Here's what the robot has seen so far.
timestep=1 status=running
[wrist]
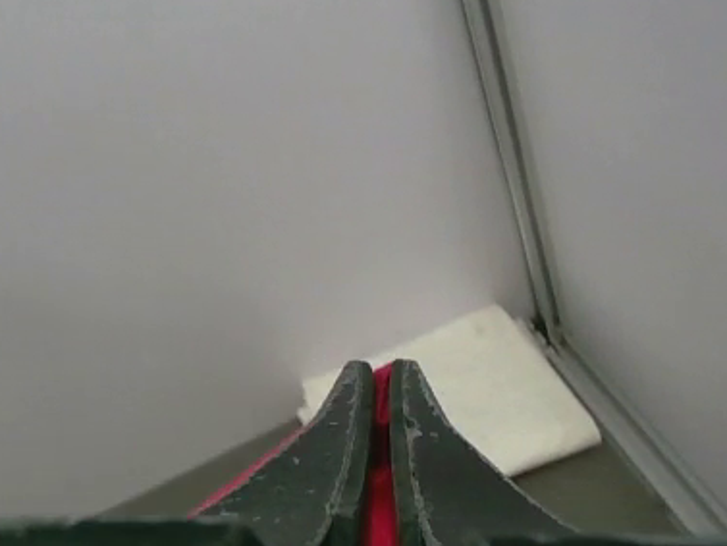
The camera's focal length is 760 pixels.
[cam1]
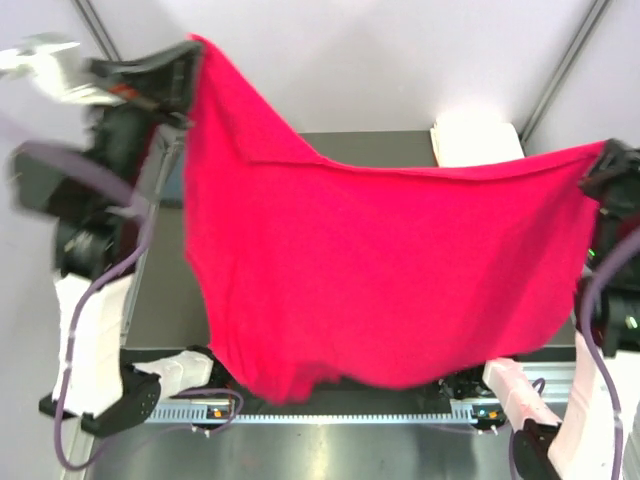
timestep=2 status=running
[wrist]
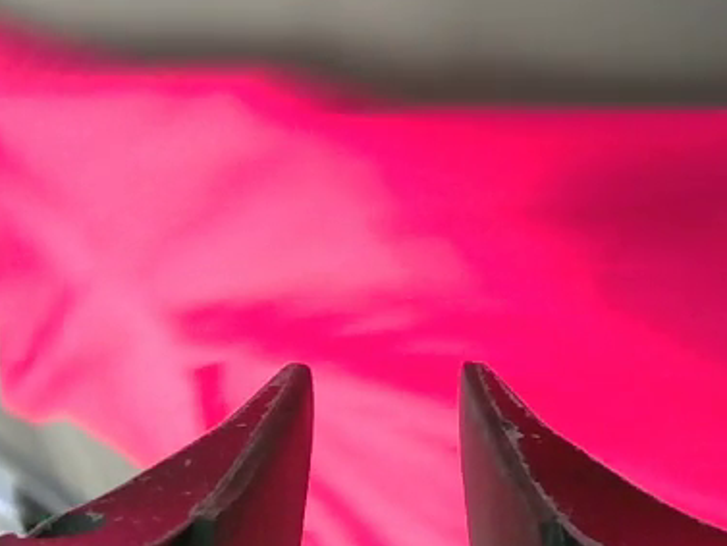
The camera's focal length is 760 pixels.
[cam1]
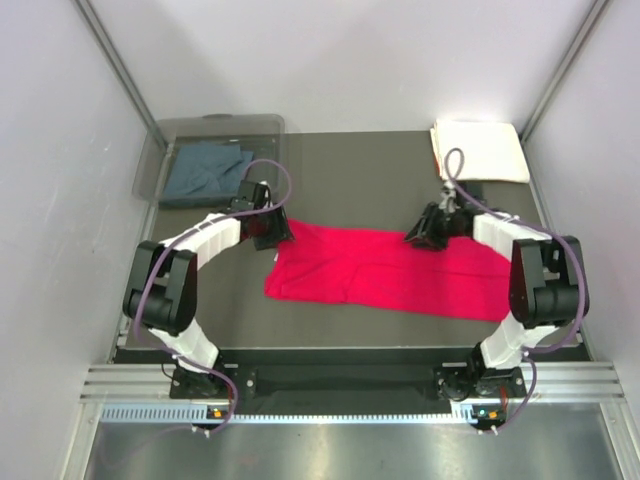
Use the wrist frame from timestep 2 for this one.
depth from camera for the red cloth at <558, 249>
15.1 centimeters
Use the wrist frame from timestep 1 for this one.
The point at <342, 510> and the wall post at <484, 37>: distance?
66.5 centimeters
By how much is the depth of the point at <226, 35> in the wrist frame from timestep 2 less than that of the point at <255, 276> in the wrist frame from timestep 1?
57.8 centimeters
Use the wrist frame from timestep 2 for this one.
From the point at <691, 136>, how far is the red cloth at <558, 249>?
3.7 centimeters
